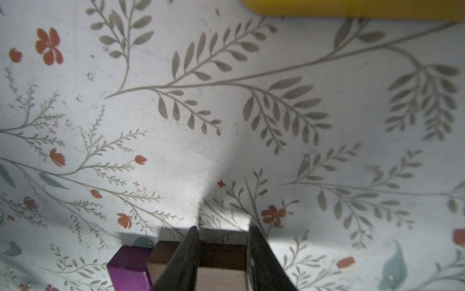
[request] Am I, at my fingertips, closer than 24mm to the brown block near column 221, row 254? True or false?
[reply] True
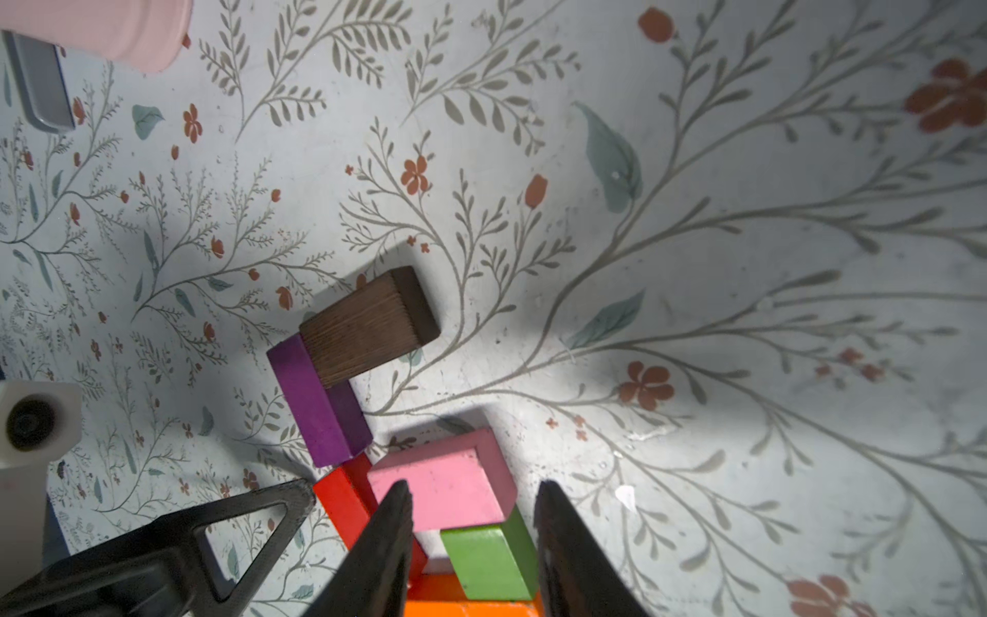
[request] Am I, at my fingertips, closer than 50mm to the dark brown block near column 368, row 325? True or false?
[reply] False
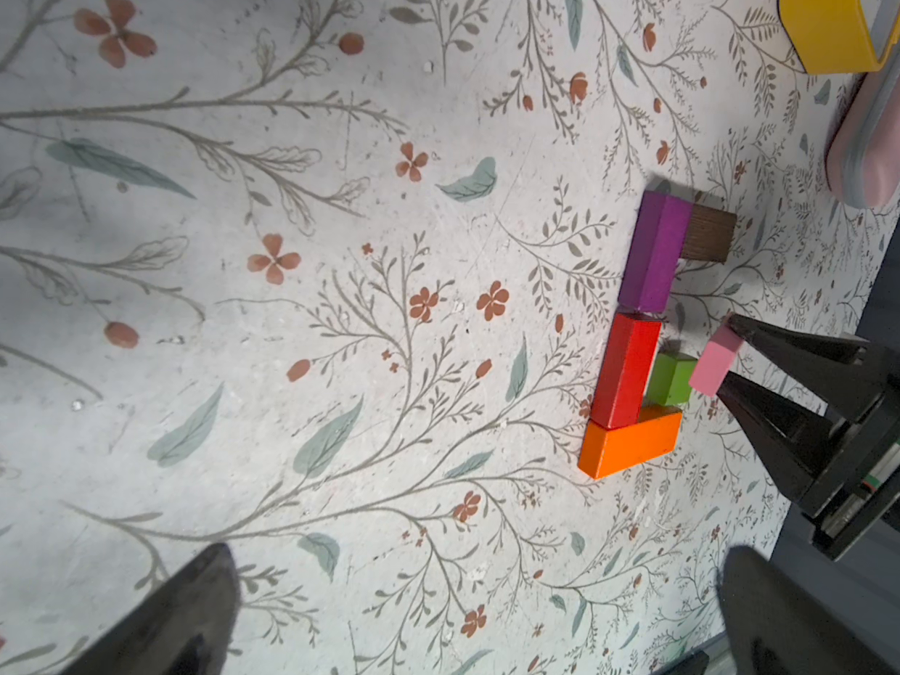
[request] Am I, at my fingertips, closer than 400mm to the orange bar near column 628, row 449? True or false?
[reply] True
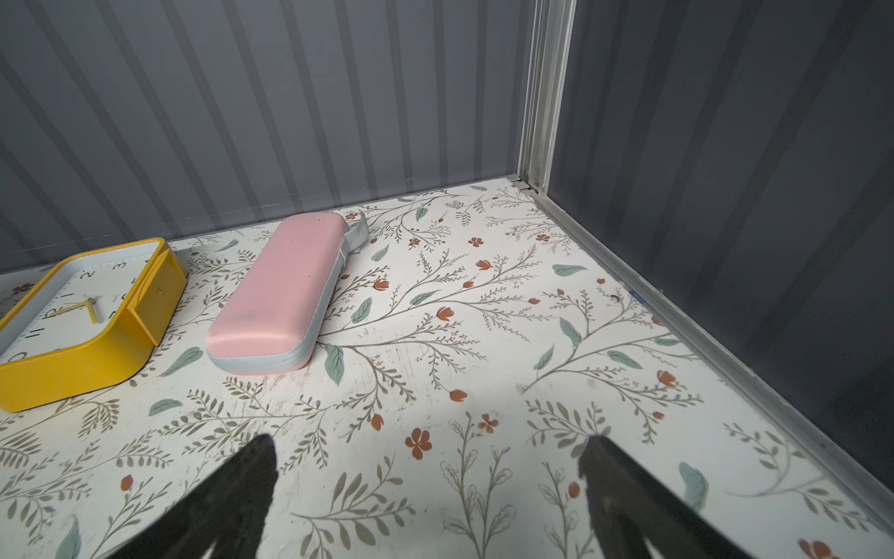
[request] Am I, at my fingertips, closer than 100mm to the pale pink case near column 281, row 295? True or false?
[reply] False
